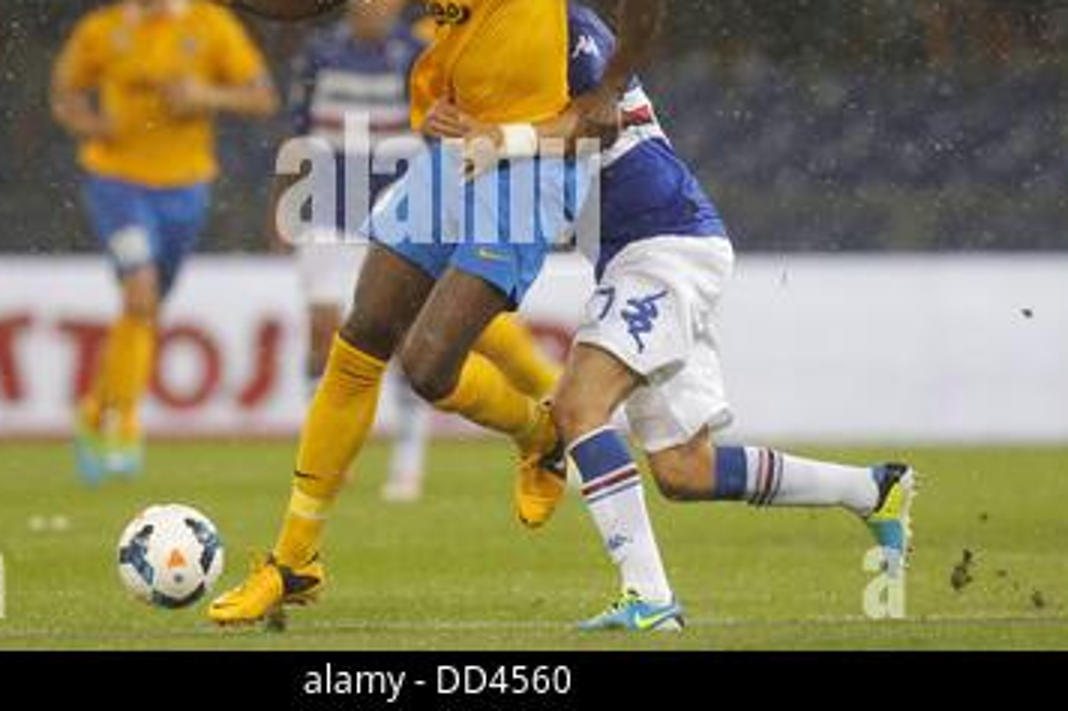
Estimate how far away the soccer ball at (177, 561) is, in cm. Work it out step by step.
Edges: (116, 555), (224, 555)
Physical size ≈ 28.0 cm
Apparent size = 224 - 116 = 108 px
Focal length ≈ 6900 px
Depth = focal length × physical size / apparent size = 6900 × 28.0 / 108 = 1788.9 cm
